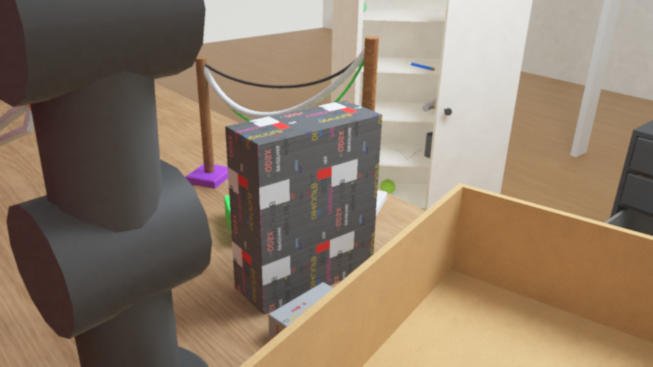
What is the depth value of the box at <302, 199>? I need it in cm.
The depth is 61.1 cm.

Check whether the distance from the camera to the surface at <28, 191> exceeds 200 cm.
no

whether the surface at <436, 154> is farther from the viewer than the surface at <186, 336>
yes

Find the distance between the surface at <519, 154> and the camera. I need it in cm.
Estimated at 282.4 cm.

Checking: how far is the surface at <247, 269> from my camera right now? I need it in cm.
Maybe 64.0 cm.

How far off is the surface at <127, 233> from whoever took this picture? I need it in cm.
It's roughly 38.3 cm from the lens.

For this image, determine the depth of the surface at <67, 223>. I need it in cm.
Somewhere near 36.5 cm.

